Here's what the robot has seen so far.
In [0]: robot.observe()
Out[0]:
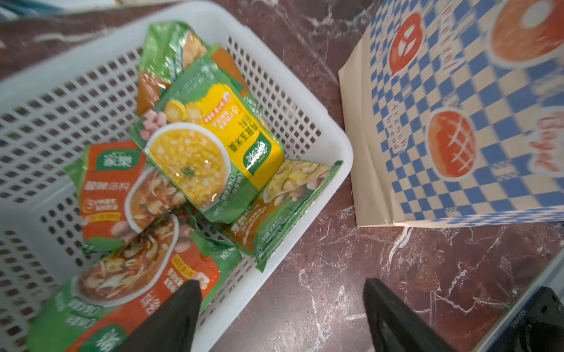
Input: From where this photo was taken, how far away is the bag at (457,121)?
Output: 153mm
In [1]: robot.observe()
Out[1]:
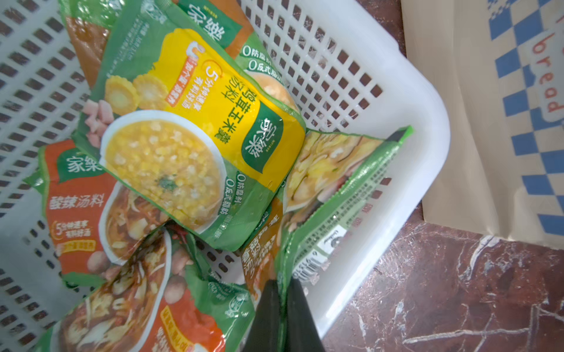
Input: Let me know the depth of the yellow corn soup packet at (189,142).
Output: 129mm
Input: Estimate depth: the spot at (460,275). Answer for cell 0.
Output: 332mm
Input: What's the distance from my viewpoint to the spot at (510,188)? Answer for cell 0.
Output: 133mm
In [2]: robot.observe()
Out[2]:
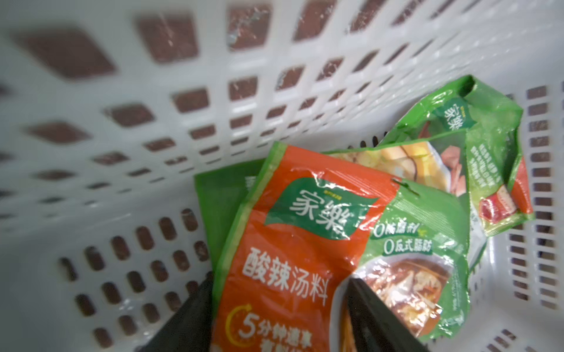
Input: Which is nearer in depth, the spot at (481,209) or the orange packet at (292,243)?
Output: the orange packet at (292,243)
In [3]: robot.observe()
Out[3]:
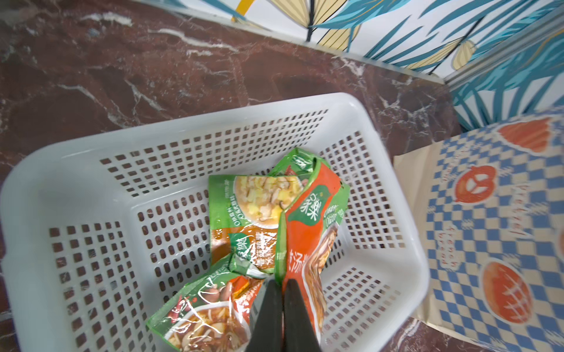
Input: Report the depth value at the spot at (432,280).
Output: 267mm
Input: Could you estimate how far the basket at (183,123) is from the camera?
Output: 180mm
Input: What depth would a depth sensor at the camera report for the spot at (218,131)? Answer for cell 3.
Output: 203mm
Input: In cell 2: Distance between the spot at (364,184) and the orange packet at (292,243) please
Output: 38mm
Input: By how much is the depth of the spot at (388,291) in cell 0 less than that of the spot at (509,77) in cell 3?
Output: 453mm
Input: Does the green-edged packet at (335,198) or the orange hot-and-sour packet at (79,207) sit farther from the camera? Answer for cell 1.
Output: the orange hot-and-sour packet
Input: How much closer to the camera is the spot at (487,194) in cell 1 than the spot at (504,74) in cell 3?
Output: 395mm
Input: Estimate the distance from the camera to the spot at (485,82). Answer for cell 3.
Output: 581mm
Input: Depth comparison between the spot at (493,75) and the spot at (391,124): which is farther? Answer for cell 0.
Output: the spot at (391,124)
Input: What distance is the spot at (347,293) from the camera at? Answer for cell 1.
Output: 106mm
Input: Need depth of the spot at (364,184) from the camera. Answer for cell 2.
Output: 84mm
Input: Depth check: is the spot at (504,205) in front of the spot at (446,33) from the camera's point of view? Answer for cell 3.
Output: yep
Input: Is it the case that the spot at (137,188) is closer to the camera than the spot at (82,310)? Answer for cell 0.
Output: nope
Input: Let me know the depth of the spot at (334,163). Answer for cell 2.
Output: 81mm
